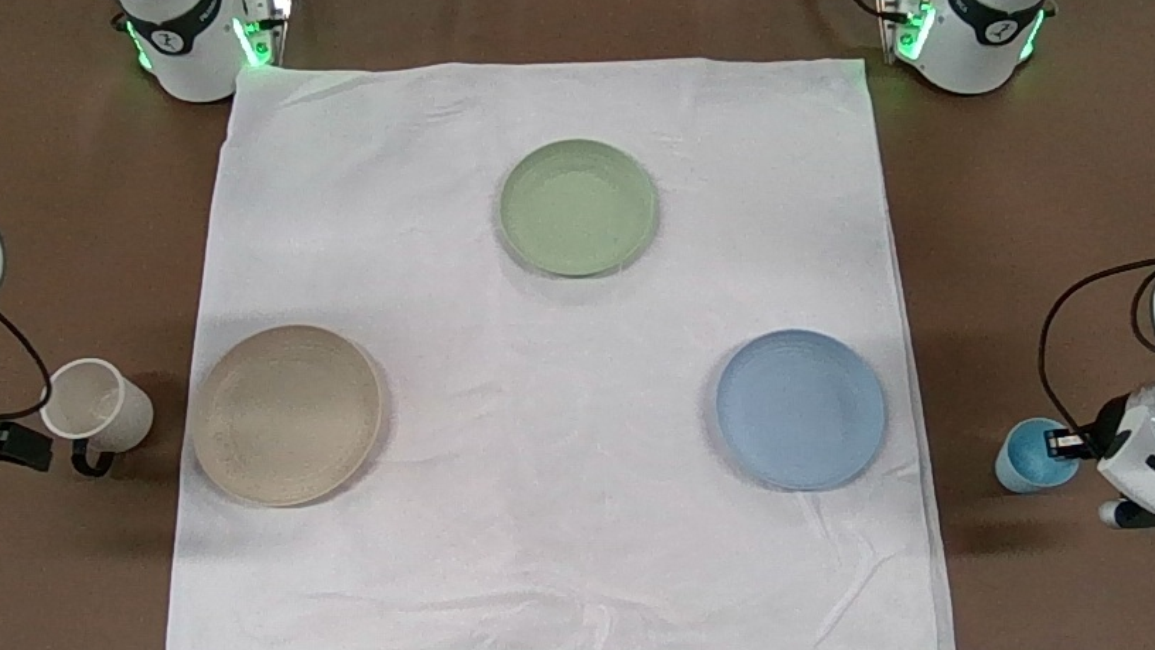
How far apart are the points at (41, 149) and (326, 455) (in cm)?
61.6
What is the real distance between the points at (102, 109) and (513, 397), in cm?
71.7
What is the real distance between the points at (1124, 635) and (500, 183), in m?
0.904
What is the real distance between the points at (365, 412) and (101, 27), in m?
0.730
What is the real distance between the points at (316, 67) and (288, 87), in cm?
5.1
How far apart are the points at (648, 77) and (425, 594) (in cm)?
74.6
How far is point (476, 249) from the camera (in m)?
1.195
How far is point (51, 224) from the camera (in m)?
1.231
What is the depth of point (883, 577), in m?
1.038
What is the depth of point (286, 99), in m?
1.283
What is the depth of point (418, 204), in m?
1.219
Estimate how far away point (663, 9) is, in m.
1.329
